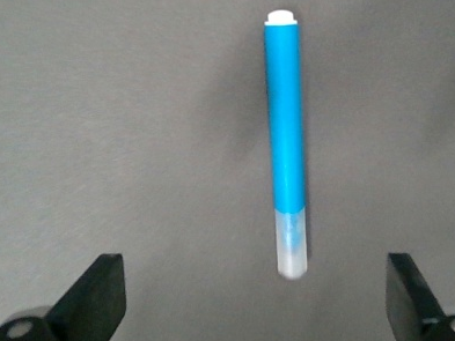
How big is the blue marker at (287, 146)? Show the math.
Actual size ≈ 14.0 cm
Endpoints: (280, 10), (294, 279)
Apparent size = √((294 - 280)² + (279 - 10)²) = 269 px
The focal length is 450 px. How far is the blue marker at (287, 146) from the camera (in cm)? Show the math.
Distance from the camera = focal length · actual size / apparent size = 450 · 14.0 / 269 = 23.4 cm
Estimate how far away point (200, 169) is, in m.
0.22
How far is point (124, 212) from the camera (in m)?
0.22
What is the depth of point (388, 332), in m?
0.25
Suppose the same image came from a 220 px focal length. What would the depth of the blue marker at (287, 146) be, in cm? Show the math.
Distance from the camera = focal length · actual size / apparent size = 220 · 14.0 / 269 = 11.4 cm
